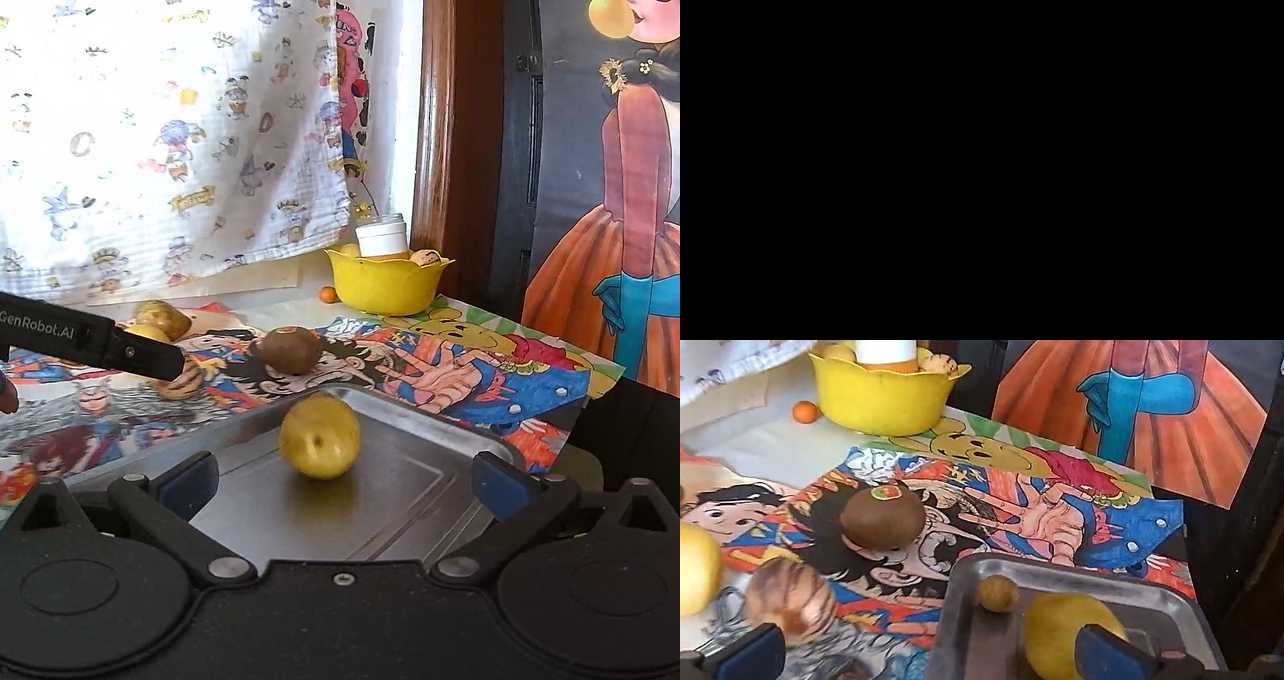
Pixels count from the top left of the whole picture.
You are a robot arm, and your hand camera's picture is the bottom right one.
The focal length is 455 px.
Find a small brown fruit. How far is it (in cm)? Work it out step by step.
Position in the image: (997, 593)
Edge pixels: (976, 593), (1019, 593)
Size in pixels = 1019 - 976 = 43 px
Real size ≈ 3.0 cm
Depth = focal length * real size / size in pixels = 455 * 3.0 / 43 = 31.7 cm
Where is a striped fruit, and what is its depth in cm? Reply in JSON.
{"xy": [790, 602], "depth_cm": 22.7}
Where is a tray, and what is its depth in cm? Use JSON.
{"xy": [1079, 577], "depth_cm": 34.8}
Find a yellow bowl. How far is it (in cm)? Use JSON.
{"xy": [884, 393], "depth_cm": 52.9}
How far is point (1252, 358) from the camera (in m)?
0.747
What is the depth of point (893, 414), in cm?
55.5
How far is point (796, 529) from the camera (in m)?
0.360
